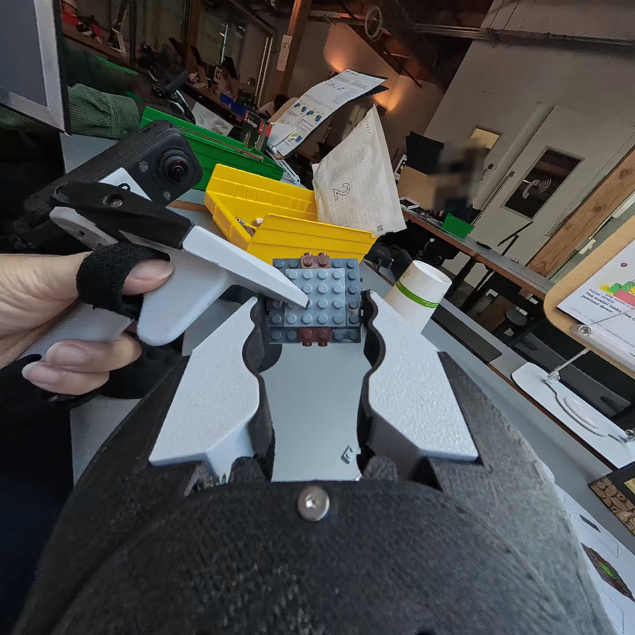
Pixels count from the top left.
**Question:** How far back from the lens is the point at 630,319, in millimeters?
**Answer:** 388

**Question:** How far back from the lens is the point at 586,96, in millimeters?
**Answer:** 3237

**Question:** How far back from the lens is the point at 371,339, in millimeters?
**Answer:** 103

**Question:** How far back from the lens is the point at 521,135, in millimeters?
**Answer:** 3737

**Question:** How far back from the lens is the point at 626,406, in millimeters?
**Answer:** 1012

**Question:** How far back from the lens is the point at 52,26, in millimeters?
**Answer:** 325

